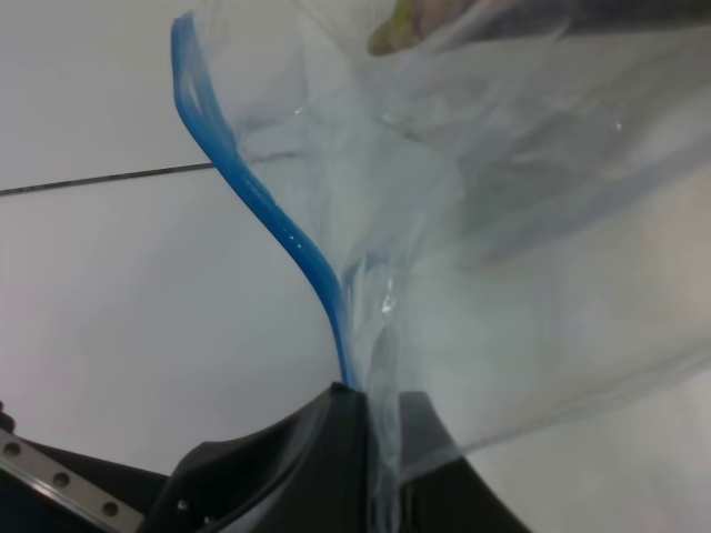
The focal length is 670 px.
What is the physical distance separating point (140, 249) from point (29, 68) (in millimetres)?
150

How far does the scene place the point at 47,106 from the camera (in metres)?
0.46

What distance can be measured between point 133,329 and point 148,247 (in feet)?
0.18

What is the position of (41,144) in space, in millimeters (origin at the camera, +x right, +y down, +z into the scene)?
(-210, -85, 455)

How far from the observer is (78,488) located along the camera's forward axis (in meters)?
0.10

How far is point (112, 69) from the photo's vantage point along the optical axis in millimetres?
463

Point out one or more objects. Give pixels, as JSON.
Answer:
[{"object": "blue zipper strip", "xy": [258, 192]}]

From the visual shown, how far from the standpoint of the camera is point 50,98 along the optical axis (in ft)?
1.50

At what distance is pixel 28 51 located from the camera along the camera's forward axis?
18.14 inches

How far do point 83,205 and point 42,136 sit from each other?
0.194 ft

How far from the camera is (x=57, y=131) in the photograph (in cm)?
45.8

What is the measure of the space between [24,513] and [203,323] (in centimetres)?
34.1

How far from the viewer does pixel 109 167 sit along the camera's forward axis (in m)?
0.46

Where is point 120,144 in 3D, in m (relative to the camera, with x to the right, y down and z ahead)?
(-0.159, -0.086, 0.460)

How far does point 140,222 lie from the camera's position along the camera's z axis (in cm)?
44.3
